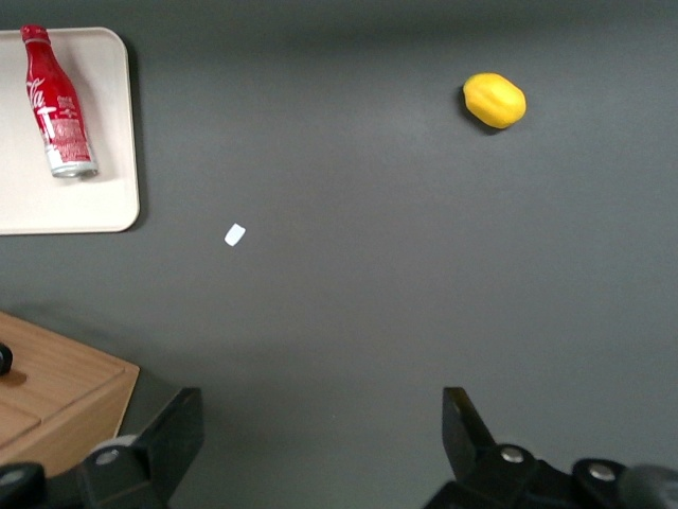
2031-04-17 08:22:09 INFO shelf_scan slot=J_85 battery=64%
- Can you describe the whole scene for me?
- A plain grey surface is seen from above, with a few items spread across it and a lot of empty space. Objects sit near the top corners, something wooden is at the lower left, and black mechanical parts reach in from the bottom edge.
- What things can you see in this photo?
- Bottle, tray, lemon, small white piece, wooden box, gripper parts
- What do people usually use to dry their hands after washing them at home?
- A towel
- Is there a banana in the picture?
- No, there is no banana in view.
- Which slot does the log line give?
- J_85
- how long is the thing, the coke bottle seen at column 56, row 103
- 191 millimeters.
